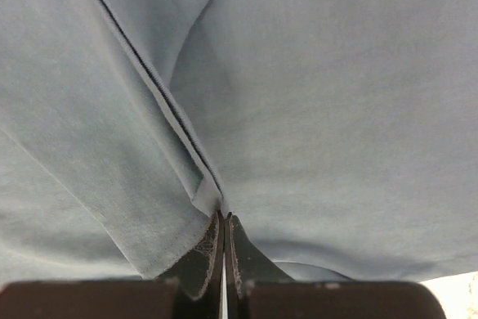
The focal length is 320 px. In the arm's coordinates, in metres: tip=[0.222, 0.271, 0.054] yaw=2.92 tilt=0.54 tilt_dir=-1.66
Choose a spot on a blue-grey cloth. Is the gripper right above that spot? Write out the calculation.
Blue-grey cloth: at (320, 110)
Where the gripper would land: (230, 191)
Offset right in the image: about 0.049 m
Offset up in the image: about 0.047 m
Image right, in the arm's axes = (cos(yaw), sin(yaw)) = (cos(2.92), sin(2.92)) = (-0.976, 0.220)
Image up, in the arm's axes = (-sin(yaw), cos(yaw)) = (-0.220, -0.976)
Move = offset right * image right + offset up * image up = 0.049 * (-0.976, 0.220) + 0.047 * (-0.220, -0.976) = (-0.058, -0.035) m
Goal = tip + move = (0.222, 0.271) + (-0.058, -0.035) = (0.164, 0.236) m
Length of the move = sqrt((-0.058)^2 + (-0.035)^2) = 0.068 m
Lined up (within 0.02 m)? 0.068 >= 0.02, so no
